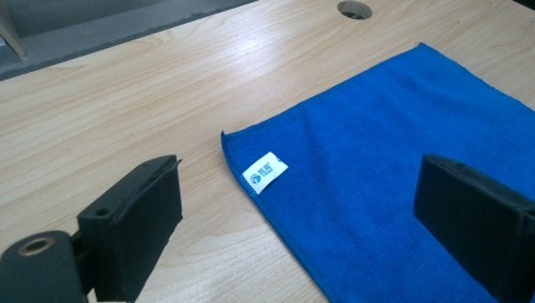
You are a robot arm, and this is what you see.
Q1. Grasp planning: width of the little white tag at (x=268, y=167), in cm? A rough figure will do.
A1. The little white tag at (x=268, y=167): about 2 cm.

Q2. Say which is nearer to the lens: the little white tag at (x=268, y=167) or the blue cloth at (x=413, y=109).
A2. The little white tag, I think.

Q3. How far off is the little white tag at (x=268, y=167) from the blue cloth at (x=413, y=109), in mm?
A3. Around 164 mm, point to point.

